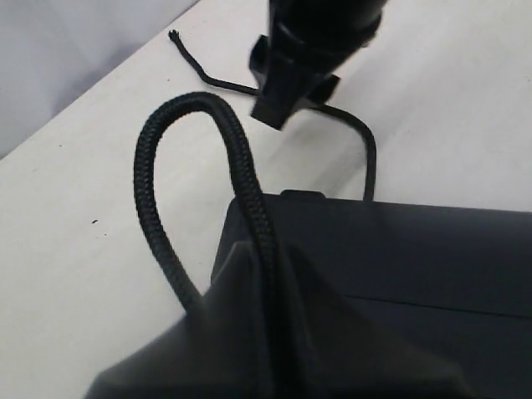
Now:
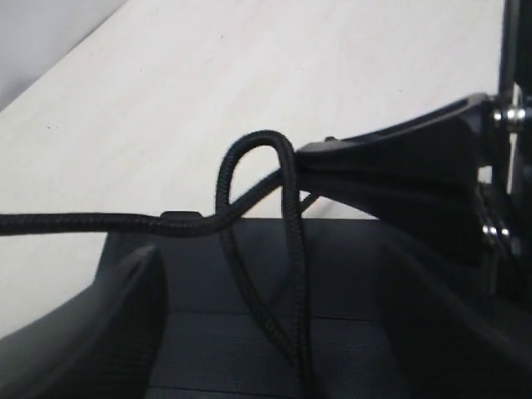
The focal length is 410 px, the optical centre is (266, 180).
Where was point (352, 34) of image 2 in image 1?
[472, 15]
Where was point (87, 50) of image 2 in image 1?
[186, 19]
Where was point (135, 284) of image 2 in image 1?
on the gripper
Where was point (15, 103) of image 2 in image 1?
[116, 67]
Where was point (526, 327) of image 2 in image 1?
on the gripper
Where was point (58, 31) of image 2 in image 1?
out of view
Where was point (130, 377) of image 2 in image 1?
on the gripper
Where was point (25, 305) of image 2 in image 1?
[132, 262]
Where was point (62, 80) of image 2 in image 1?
[162, 48]
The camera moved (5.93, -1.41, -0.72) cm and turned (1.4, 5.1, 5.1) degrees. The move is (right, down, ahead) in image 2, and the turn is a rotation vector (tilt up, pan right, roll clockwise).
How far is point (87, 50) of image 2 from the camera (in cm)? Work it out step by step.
Match in image 1: (186, 19)
Lens distortion: small
Without the rotation = (186, 19) rotated by (-1.4, -5.1, -5.1) degrees = (134, 36)
Disparity in x = 134 - 87 = 47 px
Pixels from centre = 134 - 266 = -132 px
Depth = (focal length * move right - pixels from centre * move ahead) / disparity = (410 * 5.93 - (-132) * (-0.72)) / 47 = (2431.3 - 95.04) / 47 = 2336.26 / 47 = 49.7 cm
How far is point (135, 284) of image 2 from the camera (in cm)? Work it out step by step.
Match in image 1: it moves with the camera, so can't triangulate
Depth ≈ 9.6 cm
